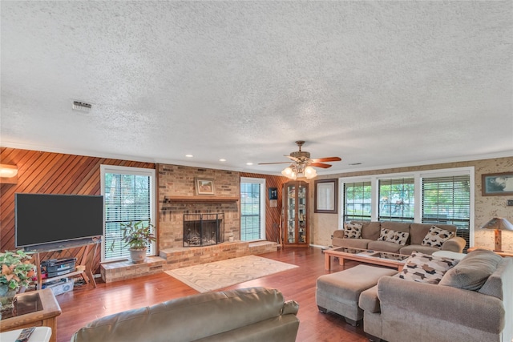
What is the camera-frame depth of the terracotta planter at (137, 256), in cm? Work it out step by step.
Edge pixels: (129, 255), (145, 255)
Real size across the line of sight ≈ 31.7 cm
Size in pixels = 145 − 129 = 16 px
Focal length ≈ 260 px
Depth = focal length × real size ÷ size in pixels = 260 × 31.7 ÷ 16 = 515.1 cm
